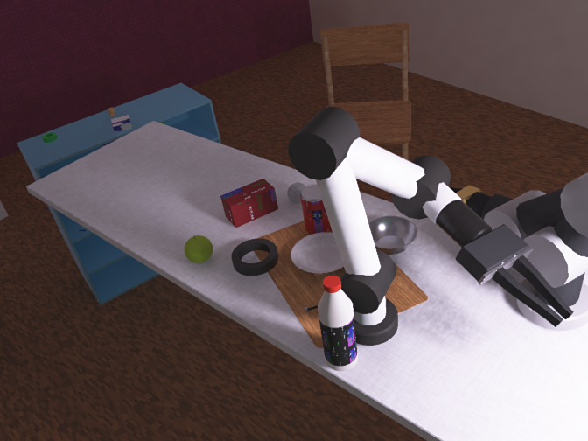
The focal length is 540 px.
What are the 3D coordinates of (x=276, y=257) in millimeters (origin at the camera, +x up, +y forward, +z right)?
(-88, 1280, -40)

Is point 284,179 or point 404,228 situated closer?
point 404,228

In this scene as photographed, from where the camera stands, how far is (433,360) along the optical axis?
1.004 metres

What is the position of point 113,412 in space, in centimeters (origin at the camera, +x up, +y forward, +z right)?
(-71.7, 202.0, -67.5)

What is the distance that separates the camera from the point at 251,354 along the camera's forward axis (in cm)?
215.4

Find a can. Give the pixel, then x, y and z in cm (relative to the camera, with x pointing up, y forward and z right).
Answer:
(314,211), at (2.2, 129.8, 4.9)

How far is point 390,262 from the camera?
3.325ft

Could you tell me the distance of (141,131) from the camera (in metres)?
1.986

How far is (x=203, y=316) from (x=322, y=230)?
1.197 metres

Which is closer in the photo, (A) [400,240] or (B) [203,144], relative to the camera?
(A) [400,240]

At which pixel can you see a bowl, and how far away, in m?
[393, 234], 1.301 m

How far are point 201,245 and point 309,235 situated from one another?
0.851ft

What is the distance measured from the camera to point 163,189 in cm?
163.2

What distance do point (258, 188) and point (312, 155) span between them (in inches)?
23.73

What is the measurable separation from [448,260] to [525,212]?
0.230 metres

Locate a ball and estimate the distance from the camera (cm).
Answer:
(295,192), 143.8 cm

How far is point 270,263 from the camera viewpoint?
4.130ft

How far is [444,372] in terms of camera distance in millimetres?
979

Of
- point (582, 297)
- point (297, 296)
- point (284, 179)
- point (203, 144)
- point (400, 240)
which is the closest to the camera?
point (582, 297)

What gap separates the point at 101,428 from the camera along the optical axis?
1972 mm
